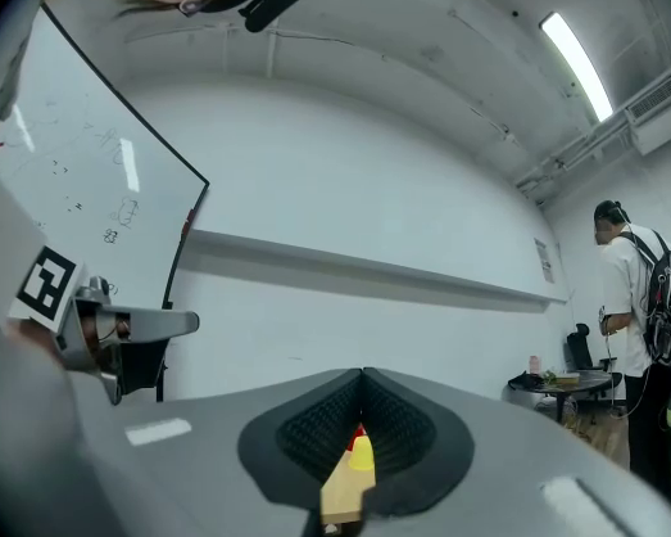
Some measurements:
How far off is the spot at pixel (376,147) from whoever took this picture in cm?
126.7 cm
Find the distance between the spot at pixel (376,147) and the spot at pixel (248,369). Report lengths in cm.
158.0 cm
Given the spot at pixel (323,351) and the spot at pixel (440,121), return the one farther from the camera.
the spot at pixel (440,121)
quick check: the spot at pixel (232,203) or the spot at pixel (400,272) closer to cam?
the spot at pixel (232,203)
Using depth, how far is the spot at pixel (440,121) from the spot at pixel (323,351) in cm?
224.8 cm
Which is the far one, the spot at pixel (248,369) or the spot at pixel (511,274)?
the spot at pixel (511,274)
